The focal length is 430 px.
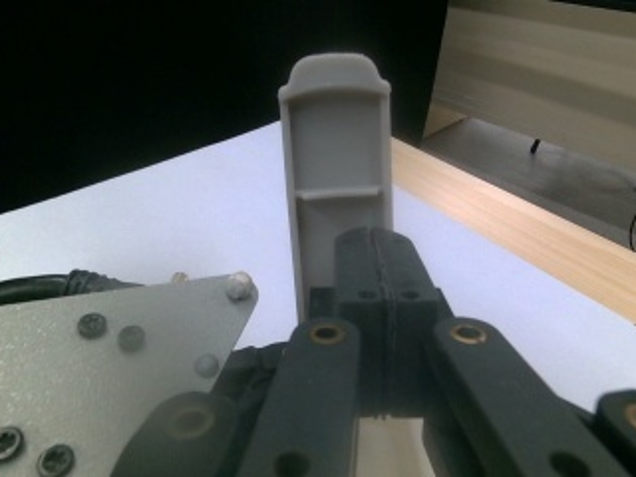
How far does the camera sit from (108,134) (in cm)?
66.2

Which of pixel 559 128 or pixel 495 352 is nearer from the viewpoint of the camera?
pixel 495 352

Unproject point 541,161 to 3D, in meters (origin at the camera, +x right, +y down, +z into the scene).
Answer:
(0.889, -0.304, 1.683)

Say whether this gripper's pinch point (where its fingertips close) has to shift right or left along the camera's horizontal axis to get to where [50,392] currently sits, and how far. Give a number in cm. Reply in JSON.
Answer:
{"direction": "left", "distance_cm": 5.4}

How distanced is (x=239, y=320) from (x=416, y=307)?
0.033 metres

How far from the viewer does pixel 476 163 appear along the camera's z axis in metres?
1.689

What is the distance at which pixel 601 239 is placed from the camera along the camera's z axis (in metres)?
0.360

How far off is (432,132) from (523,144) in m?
0.386

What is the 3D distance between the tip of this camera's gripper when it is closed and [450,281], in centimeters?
20.3

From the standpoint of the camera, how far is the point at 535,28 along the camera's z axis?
1216 mm

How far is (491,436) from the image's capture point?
1.96 inches

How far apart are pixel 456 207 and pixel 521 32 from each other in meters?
1.133

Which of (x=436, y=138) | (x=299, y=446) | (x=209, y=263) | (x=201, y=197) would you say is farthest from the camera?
(x=436, y=138)

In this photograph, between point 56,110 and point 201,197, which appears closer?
point 201,197

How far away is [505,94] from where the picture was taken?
1.387m

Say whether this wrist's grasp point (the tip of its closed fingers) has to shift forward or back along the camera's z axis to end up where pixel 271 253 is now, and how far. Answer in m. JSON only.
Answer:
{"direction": "forward", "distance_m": 0.215}

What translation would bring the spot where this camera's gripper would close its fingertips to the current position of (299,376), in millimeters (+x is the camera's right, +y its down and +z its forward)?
(-15, 13, -52)

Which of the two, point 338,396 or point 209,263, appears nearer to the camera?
point 338,396

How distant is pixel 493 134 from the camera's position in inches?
73.90

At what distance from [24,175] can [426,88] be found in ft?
3.128

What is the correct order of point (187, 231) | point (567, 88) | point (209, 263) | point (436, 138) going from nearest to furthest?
point (209, 263) < point (187, 231) < point (567, 88) < point (436, 138)

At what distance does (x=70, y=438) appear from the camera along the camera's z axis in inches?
2.57

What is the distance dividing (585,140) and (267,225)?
4.168 feet

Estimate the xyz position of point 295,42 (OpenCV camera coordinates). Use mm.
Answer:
(-42, -366, 807)

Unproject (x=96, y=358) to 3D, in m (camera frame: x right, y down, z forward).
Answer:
(-0.038, 0.021, 0.074)

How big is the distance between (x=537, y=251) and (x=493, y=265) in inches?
2.91

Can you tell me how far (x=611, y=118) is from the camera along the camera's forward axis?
1182 millimetres
